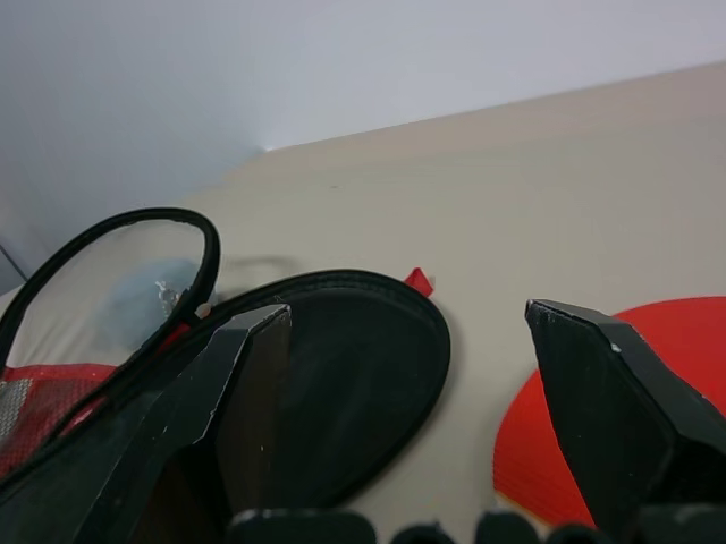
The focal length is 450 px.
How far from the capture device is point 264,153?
85.4 cm

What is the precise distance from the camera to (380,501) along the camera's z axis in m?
0.163

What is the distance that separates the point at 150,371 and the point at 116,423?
0.105ft

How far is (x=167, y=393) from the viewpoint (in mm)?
65

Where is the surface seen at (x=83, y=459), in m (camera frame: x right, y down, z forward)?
(-0.143, 0.099, 0.232)

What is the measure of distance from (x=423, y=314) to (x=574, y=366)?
15.9 cm

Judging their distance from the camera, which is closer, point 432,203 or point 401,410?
point 401,410

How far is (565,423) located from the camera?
0.084 m

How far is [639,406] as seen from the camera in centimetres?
6.4

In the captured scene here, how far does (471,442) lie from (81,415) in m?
0.217

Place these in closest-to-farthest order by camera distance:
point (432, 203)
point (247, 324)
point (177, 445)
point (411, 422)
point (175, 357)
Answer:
point (177, 445) → point (247, 324) → point (411, 422) → point (175, 357) → point (432, 203)

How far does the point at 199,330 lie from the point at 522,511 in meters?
0.207

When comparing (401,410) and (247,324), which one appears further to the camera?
(401,410)

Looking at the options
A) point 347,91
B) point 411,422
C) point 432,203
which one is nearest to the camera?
point 411,422

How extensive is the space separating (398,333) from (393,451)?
0.232 feet

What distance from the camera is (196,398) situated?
6.4 centimetres

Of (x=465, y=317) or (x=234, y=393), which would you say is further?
(x=465, y=317)

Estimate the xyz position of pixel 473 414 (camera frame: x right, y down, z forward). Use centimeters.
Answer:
(4.7, 5.8, 18.1)

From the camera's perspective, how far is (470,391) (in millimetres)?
191

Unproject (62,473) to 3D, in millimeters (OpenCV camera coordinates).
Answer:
(-151, 104, 228)

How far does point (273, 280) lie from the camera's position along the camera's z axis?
13.60 inches

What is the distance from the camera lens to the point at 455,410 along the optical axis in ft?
0.606

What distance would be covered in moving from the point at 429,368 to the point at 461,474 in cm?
5.3
